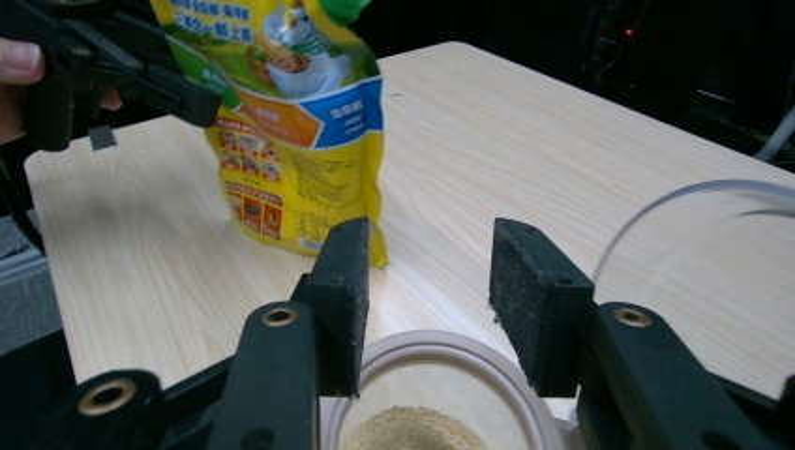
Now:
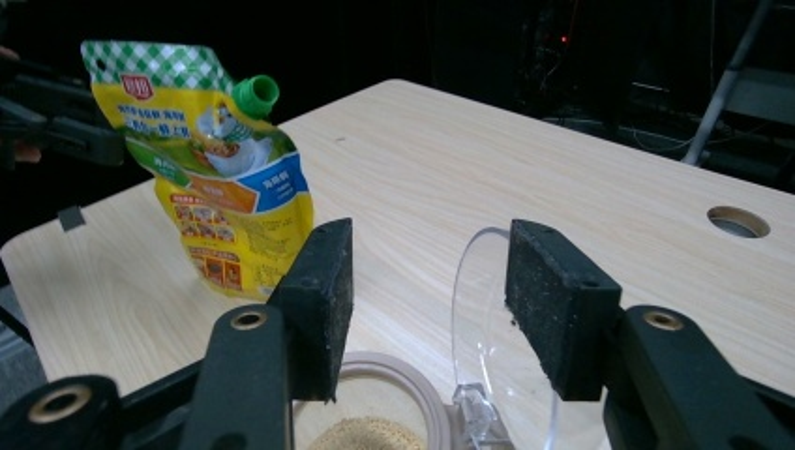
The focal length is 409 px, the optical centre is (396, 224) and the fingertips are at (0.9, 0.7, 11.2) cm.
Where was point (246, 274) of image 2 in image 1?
[288, 222]
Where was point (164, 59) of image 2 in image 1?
out of view
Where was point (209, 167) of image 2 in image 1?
[268, 84]
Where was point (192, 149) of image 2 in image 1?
[251, 58]
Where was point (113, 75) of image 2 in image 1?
out of view
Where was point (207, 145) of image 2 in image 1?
[271, 54]
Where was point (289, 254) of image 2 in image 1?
[344, 203]
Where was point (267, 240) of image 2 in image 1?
[320, 184]
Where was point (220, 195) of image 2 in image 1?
[275, 122]
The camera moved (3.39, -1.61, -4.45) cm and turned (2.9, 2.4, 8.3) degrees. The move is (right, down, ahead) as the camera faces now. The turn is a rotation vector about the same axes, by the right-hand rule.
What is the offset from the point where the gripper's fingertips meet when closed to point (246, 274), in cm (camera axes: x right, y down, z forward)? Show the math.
Same point in image 1: (288, 222)
Lens distortion: small
Without the rotation = (288, 222) rotated by (-2.9, -2.4, -8.3) degrees = (272, 260)
Parallax in x = 272 - 246 = 26 px
Pixels from centre = 272 - 396 = -124 px
Depth = (focal length · move right - pixels from centre · move ahead) / parallax = (409 · 3.39 - (-124) · (-4.45)) / 26 = (1386.51 - 551.8) / 26 = 834.71 / 26 = 32.1 cm
Right of the camera = (x - centre x) · depth / focal length = (246 - 396) · 32.1 / 409 = -11.8 cm
Down from the camera = (y - centre y) · depth / focal length = (274 - 224) · 32.1 / 409 = 3.9 cm
Offset = (right, down, depth) - fingertips = (-11.8, 3.9, 32.1) - (0.9, 0.7, 11.2) = (-12.7, 3.2, 20.9) cm
Is that point where the fingertips would close? no
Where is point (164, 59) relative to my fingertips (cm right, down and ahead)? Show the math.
Same point in image 1: out of view, so can't triangulate
Estimated depth ≈ 23.4 cm
Right of the camera ≈ -13.5 cm
Down from the camera ≈ -9.6 cm
Offset = (right, down, depth) - fingertips = (-13.5, -9.6, 23.4) - (0.9, 0.7, 11.2) = (-14.4, -10.3, 12.2) cm
Is that point where the fingertips would close? no
